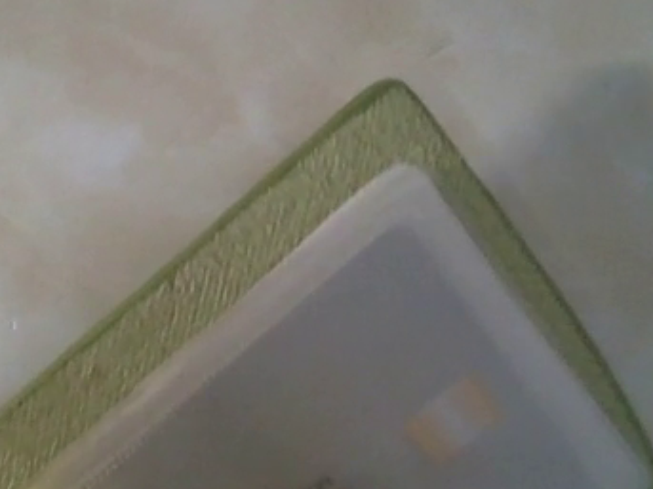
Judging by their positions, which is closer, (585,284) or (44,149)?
(44,149)

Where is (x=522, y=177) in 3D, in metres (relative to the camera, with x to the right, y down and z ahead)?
(0.028, -0.009, 0.113)

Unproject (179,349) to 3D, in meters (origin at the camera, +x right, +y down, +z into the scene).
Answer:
(-0.021, 0.015, 0.104)

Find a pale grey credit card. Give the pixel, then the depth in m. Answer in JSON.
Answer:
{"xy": [404, 408], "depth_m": 0.110}

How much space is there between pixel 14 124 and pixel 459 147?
6.1cm

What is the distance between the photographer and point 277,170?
0.104 m

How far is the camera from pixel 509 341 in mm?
112

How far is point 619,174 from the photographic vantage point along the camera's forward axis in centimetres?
11.7

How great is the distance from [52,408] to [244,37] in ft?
0.187

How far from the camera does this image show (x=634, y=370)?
12.1 centimetres

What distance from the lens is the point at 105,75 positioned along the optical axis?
0.320ft

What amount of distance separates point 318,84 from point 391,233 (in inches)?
0.91

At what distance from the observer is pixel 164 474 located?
104 mm

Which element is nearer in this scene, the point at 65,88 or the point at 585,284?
the point at 65,88

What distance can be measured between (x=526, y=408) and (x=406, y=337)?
0.022 metres

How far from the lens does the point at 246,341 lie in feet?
0.347

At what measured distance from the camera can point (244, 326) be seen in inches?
4.15
